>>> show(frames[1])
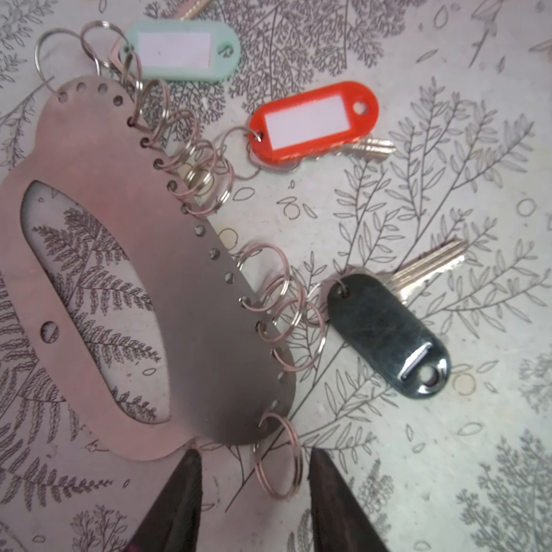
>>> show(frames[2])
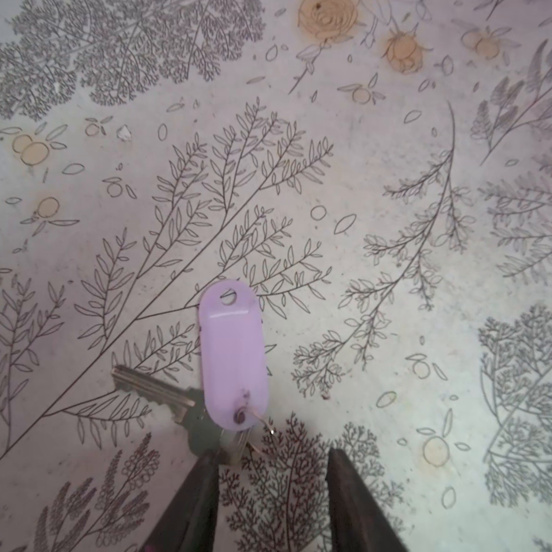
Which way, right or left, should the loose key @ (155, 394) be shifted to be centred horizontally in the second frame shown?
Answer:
Right
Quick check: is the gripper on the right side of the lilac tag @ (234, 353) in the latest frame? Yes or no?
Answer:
Yes
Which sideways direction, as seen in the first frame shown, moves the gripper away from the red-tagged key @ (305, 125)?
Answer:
Left
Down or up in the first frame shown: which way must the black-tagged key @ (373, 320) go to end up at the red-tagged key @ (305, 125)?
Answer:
Up
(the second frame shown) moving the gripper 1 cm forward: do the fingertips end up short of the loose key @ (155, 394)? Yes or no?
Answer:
Yes
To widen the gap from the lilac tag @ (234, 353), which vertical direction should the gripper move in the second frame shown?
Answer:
Down
